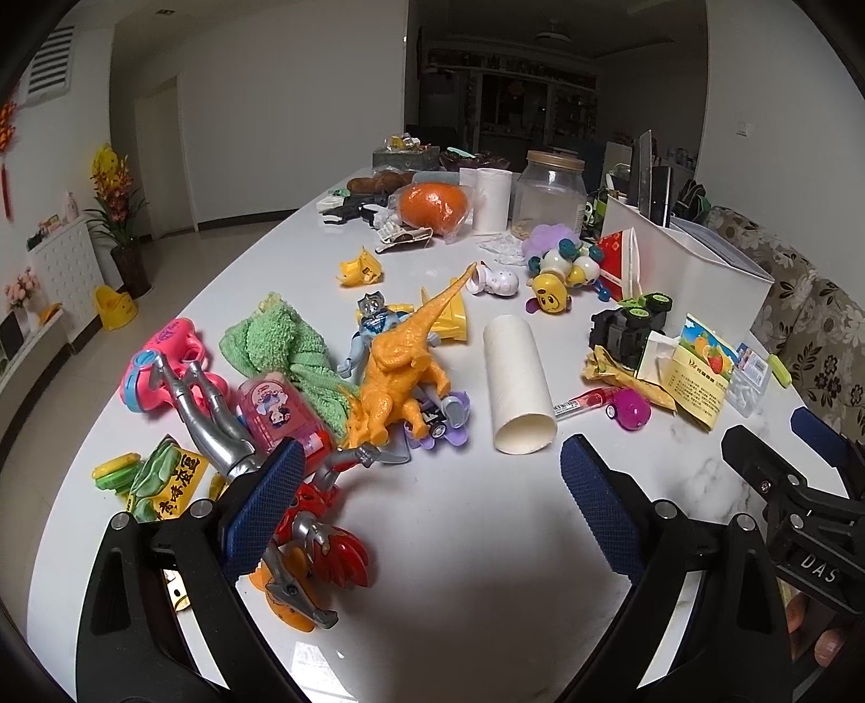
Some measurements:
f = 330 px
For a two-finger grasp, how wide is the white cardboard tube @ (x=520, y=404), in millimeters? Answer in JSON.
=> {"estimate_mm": 36}
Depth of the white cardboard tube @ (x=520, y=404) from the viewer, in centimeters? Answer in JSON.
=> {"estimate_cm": 17.9}
